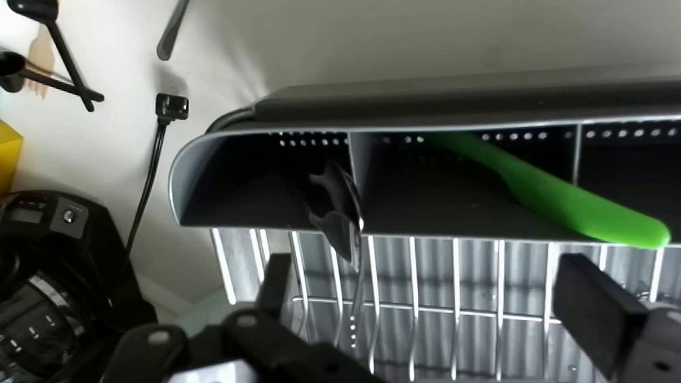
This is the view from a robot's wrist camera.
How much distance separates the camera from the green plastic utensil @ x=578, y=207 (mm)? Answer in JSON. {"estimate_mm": 203}
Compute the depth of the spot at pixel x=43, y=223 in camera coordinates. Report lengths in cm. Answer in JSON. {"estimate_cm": 47.7}
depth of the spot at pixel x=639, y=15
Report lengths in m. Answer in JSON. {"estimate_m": 0.304}
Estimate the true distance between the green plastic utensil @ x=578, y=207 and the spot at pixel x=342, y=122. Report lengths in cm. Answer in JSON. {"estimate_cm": 10.4}
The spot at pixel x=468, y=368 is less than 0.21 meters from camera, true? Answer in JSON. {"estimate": false}
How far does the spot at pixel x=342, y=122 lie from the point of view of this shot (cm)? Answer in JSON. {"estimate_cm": 21.6}
